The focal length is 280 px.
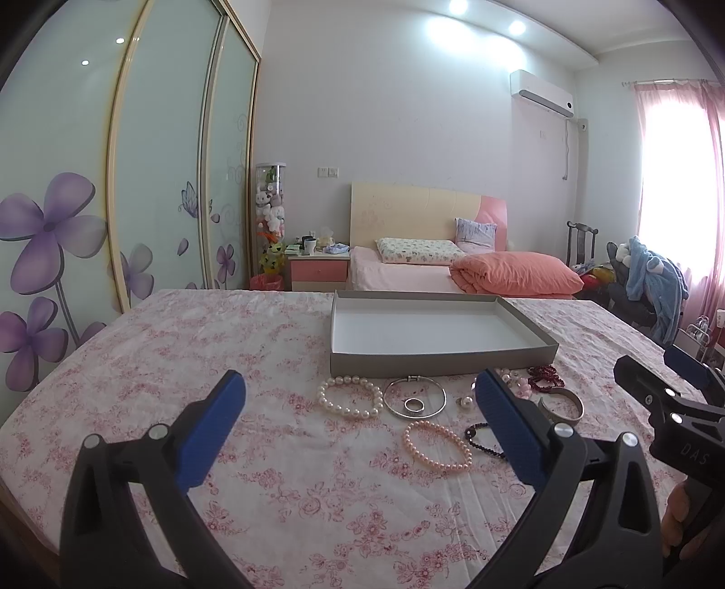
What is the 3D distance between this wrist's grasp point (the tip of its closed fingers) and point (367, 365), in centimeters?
18.3

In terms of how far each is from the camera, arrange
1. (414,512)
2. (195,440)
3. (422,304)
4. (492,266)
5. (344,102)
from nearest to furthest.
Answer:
(195,440)
(414,512)
(422,304)
(492,266)
(344,102)

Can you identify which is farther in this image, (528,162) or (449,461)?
(528,162)

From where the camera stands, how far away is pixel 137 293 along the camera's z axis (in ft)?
2.78

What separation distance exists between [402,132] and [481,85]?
103.0 centimetres

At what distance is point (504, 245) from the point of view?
235.4 cm

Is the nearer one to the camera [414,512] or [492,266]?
[414,512]

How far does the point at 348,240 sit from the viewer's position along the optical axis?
7.832 ft

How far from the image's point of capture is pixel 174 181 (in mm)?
1048

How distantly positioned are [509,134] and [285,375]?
9.643 ft

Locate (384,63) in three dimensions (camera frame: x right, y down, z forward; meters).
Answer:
(0.208, -2.073, 1.839)

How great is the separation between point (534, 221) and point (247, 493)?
3144 millimetres

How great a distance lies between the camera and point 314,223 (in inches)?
91.28

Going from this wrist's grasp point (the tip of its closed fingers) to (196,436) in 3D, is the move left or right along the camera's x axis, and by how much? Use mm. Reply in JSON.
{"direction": "left", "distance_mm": 48}

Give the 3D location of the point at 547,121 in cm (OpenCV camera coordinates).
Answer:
(202.9, -190.5, 207.5)

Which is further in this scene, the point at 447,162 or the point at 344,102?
the point at 447,162

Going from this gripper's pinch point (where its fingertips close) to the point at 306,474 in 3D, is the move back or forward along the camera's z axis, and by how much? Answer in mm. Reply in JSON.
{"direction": "forward", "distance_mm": 58}

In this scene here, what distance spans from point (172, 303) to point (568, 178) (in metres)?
3.58

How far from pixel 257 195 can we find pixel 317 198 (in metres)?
0.52

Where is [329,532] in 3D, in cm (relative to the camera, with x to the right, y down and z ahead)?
(-2.2, 16.4, 14.1)

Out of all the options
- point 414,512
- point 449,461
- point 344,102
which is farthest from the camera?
point 344,102

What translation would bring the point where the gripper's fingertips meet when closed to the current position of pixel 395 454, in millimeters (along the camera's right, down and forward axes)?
(30, 104, 83)

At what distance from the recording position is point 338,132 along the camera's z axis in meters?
2.06

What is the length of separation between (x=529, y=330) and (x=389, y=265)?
152.2 centimetres

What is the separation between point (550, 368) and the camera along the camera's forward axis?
1.078 feet

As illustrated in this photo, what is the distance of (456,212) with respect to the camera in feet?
7.55

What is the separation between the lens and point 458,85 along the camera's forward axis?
1945 millimetres
